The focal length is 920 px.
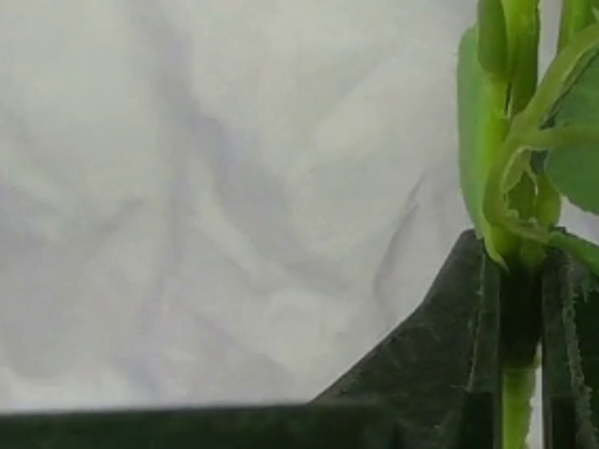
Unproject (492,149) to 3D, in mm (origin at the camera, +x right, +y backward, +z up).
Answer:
(23, -109, 9)

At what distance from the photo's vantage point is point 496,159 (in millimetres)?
108

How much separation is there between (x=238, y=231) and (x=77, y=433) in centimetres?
18.3

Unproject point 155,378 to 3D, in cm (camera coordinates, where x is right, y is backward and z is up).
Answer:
(-3.3, -24.3, -3.7)

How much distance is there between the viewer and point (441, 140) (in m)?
0.194

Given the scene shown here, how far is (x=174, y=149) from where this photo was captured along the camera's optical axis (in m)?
0.219

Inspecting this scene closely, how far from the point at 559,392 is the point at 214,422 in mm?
53

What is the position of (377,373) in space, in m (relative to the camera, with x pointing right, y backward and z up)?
(0.008, -0.089, -0.014)

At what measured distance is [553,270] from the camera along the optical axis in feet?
0.380

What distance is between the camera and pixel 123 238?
0.232 meters

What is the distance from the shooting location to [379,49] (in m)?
0.193

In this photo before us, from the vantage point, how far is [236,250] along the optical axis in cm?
22.2

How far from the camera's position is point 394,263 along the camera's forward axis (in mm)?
208

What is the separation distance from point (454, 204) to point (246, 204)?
1.89 inches

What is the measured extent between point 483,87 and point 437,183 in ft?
0.296

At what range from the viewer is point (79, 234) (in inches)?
9.31
